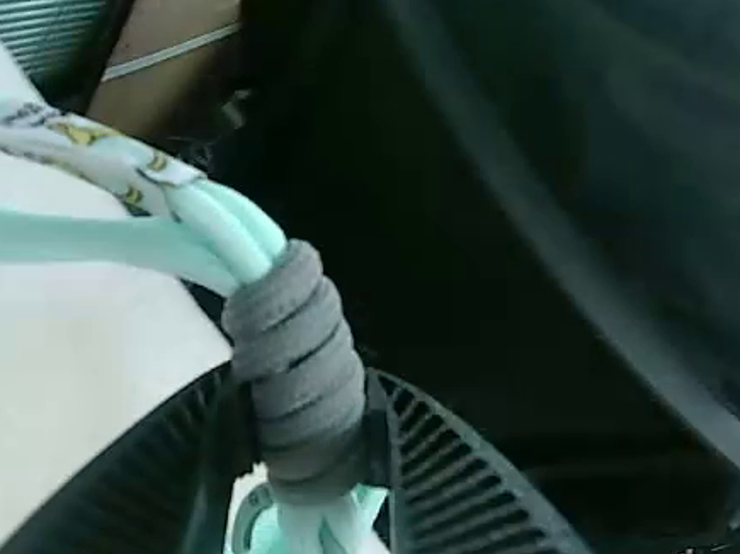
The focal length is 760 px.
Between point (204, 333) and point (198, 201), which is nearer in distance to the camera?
point (198, 201)

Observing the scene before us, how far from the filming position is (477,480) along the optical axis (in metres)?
0.104

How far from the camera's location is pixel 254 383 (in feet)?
0.405

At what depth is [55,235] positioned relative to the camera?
0.425 ft

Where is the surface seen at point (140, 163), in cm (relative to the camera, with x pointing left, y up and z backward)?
(3.7, 1.8, -12.3)

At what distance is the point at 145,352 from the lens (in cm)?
42.0

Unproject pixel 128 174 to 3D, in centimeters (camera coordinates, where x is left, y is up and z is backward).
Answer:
(3.9, 1.7, -12.2)

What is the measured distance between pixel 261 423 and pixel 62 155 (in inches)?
2.17

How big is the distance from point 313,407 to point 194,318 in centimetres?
34.6

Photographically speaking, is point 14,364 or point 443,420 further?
point 14,364

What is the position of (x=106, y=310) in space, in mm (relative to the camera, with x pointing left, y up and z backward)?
(145, -18, -417)

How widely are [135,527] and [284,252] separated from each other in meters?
0.049

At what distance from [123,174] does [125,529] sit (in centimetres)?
5.7

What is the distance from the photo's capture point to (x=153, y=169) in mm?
123

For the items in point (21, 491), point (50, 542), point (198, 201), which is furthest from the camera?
point (21, 491)

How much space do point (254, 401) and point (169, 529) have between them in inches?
1.30

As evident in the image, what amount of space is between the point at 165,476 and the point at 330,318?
37 mm

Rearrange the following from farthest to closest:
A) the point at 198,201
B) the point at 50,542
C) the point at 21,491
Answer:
the point at 21,491 → the point at 198,201 → the point at 50,542

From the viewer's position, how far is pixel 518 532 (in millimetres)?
93

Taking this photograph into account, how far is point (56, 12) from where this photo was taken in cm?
102.8

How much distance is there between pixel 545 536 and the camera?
9.3 cm

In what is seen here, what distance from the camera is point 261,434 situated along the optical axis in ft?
0.406

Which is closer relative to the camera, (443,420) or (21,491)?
(443,420)
